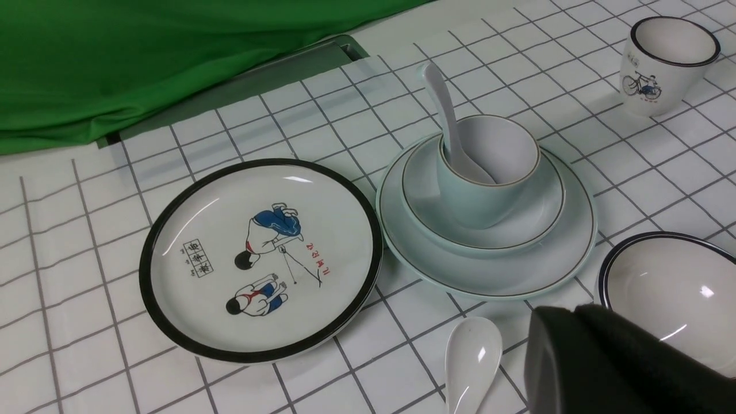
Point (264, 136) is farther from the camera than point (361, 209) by eight centimetres.
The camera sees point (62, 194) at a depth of forty-seven centimetres.
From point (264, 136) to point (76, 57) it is eighteen centimetres.
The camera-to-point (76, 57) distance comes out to forty-eight centimetres.
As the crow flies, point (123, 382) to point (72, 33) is thirty-one centimetres.
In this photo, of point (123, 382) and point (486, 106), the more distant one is point (486, 106).
